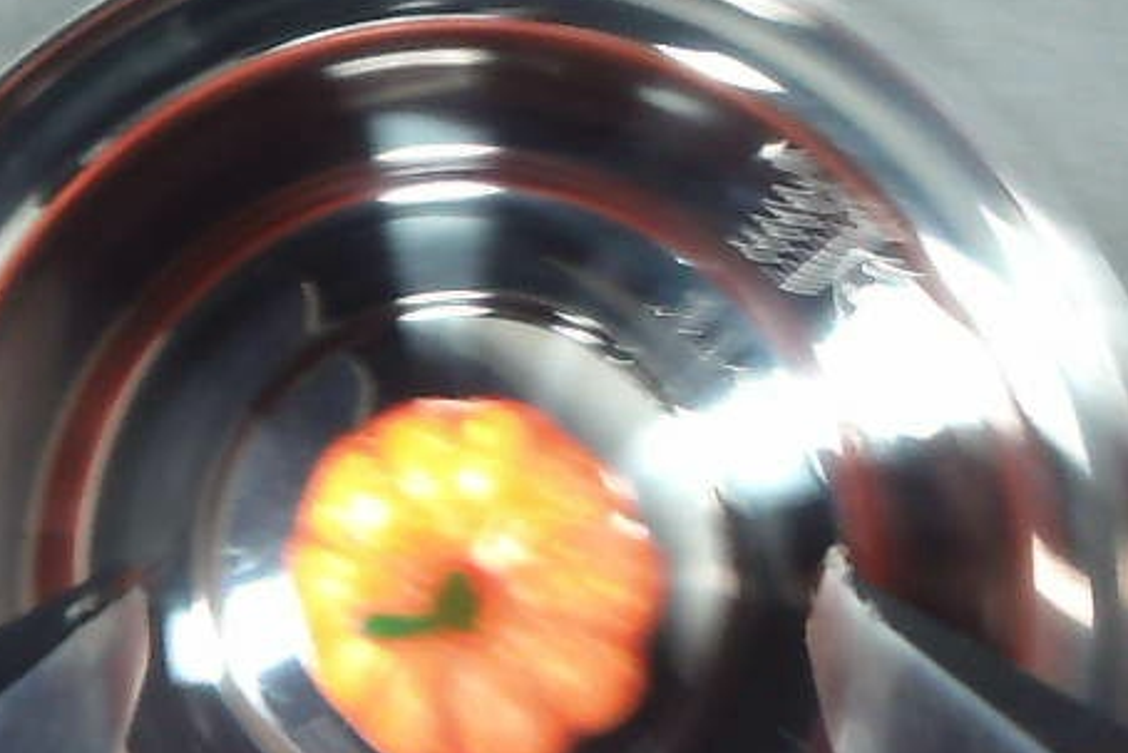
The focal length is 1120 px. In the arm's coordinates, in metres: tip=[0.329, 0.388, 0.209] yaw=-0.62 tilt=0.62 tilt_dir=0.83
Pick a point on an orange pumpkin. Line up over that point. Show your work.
Orange pumpkin: pixel (475, 580)
Spot straight below the gripper: (439, 615)
Offset right in the image ≈ 0.006 m
Offset up in the image ≈ 0.007 m
Image right, in the arm's axes = (cos(yaw), sin(yaw)) = (cos(-0.62), sin(-0.62)) = (0.814, -0.581)
Image up, in the arm's axes = (-sin(yaw), cos(yaw)) = (0.581, 0.814)
Move = offset right × image right + offset up × image up = 0.006 × (0.814, -0.581) + 0.007 × (0.581, 0.814) = (0.009, 0.002) m
Target = tip + move = (0.329, 0.388) + (0.009, 0.002) = (0.338, 0.390) m
Distance to move = √(0.009² + 0.002²) = 0.009 m
Lined up already (within 0.02 m)? 0.009 < 0.02, so yes
